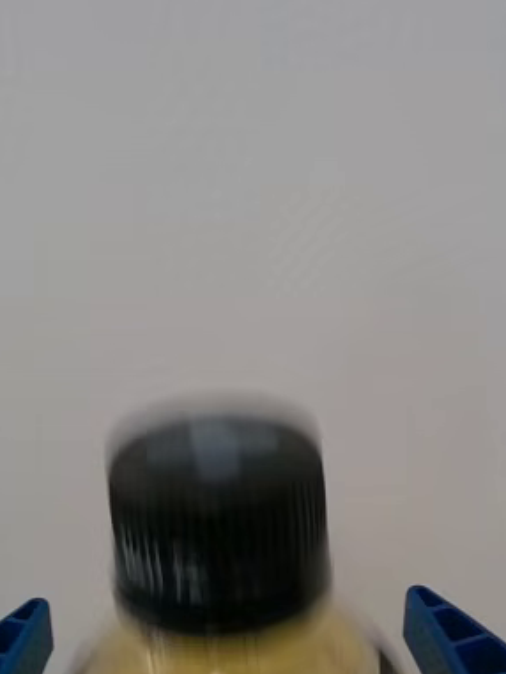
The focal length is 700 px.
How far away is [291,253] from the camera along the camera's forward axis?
0.201 metres

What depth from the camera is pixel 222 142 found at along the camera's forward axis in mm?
202

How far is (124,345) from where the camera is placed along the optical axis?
214 millimetres

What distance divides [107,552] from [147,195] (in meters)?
0.121

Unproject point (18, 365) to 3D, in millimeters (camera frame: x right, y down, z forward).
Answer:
(-76, 9, 222)

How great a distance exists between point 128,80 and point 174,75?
0.045 feet

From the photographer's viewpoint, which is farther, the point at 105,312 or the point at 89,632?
the point at 89,632

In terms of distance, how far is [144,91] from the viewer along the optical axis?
8.04 inches

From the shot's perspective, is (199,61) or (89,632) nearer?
(199,61)

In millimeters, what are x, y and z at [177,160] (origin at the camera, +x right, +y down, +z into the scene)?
(-22, -50, 205)

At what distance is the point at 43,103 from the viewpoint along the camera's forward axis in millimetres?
211

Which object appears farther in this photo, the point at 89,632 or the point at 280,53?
the point at 89,632

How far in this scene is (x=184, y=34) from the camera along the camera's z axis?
201 millimetres

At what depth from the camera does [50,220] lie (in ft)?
0.698

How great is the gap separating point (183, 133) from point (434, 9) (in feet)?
0.238

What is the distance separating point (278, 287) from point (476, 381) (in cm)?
6.2

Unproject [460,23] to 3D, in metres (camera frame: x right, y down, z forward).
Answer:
(0.053, -0.079, 0.189)

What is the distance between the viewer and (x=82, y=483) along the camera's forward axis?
0.229 metres

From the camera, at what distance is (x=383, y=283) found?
0.198 m

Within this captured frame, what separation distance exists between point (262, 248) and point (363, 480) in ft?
0.248

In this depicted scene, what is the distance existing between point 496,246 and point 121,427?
0.123 m
